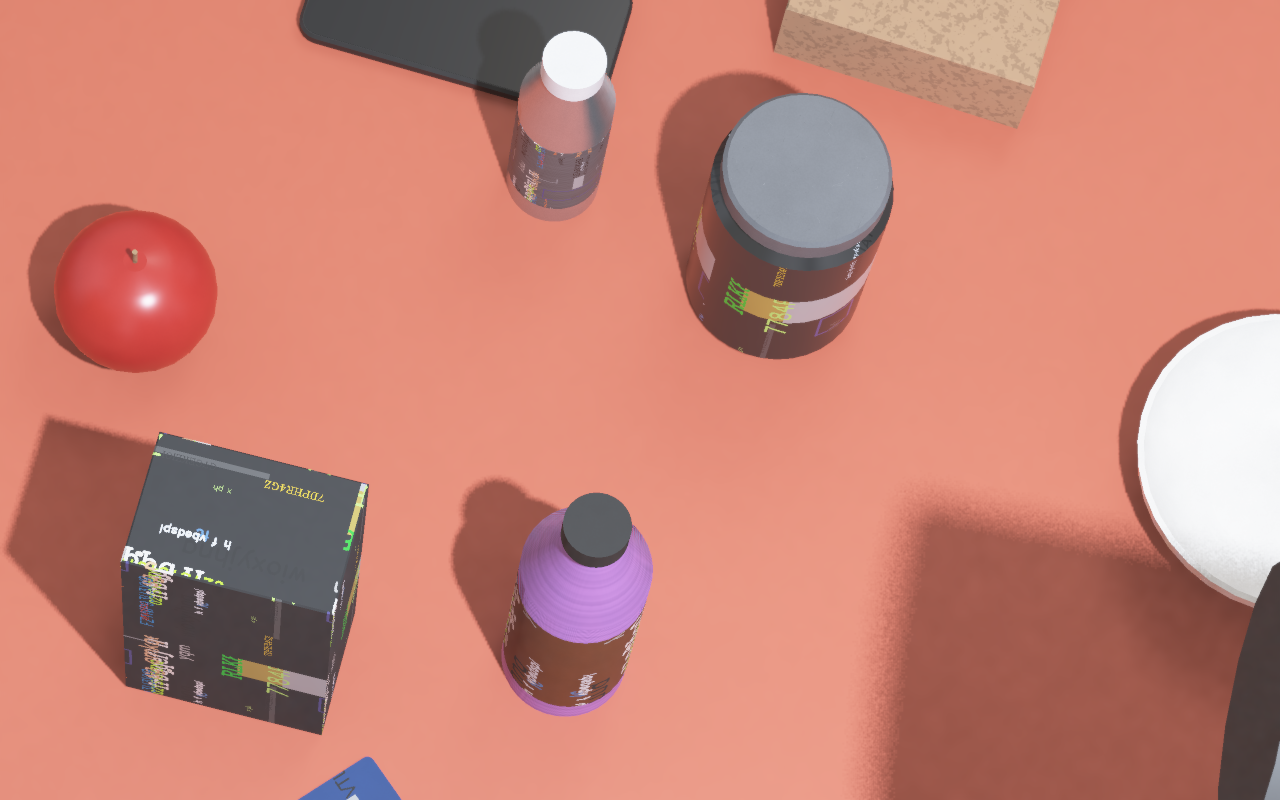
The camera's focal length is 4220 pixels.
How far from the camera would you say the point at <275, 706> is? (Unit: feet)
=> Approximately 6.3 feet
From the viewpoint of this shot, is the bottle at <576, 606> under 13 feet away?
=> Yes
Depth to the box at <241, 582>, please. (Unit: feet)
=> Approximately 5.9 feet
Compute the depth of the point at <392, 345> in camera coordinates. (Unit: feet)
=> Approximately 6.7 feet
